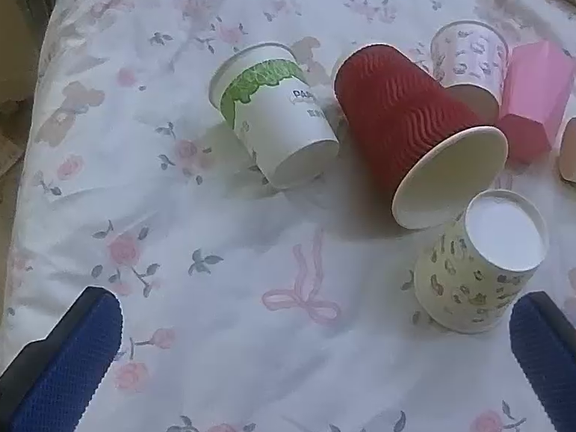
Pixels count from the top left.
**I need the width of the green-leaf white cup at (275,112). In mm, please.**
Roughly 56 mm.

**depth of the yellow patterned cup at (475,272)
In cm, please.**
About 22.7 cm.

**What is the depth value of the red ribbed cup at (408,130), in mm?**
Around 269 mm.

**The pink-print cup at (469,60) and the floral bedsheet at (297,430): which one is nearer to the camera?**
It looks like the floral bedsheet is nearer.

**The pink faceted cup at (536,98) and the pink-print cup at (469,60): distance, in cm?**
It comes to 6.2 cm.

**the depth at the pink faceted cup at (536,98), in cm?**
Estimated at 32.7 cm.

